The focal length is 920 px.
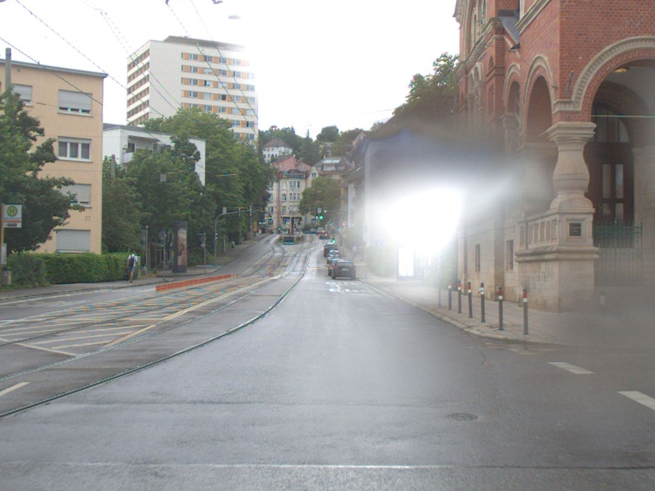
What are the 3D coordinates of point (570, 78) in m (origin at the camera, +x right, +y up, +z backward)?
(6.07, 3.99, -22.81)

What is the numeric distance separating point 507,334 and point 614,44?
359 inches

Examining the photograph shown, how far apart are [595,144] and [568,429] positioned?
20881mm

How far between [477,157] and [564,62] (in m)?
13.0

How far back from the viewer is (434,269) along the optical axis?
2048 inches

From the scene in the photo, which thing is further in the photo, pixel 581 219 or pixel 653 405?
pixel 581 219

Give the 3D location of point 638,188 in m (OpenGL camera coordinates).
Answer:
(9.21, 1.60, -26.93)

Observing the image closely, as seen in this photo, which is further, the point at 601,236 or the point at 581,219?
the point at 601,236

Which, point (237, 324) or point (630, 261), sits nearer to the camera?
point (237, 324)

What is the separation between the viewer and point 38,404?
8.97 metres

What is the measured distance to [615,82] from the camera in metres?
26.6

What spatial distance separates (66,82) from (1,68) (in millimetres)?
3940

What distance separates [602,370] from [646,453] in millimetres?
4323

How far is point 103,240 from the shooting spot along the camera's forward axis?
59.0 metres

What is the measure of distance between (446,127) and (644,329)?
3469cm

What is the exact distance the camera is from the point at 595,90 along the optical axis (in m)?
27.0

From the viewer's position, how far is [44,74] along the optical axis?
187ft

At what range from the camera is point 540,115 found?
26399 mm

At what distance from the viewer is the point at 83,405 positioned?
8915 mm

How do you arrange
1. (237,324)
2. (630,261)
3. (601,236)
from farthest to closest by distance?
1. (601,236)
2. (630,261)
3. (237,324)

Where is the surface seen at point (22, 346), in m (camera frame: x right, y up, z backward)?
(-5.00, -1.58, -15.20)

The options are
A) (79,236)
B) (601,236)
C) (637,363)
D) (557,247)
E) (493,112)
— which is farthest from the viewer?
(79,236)

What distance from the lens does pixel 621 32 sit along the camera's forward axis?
22.9 m
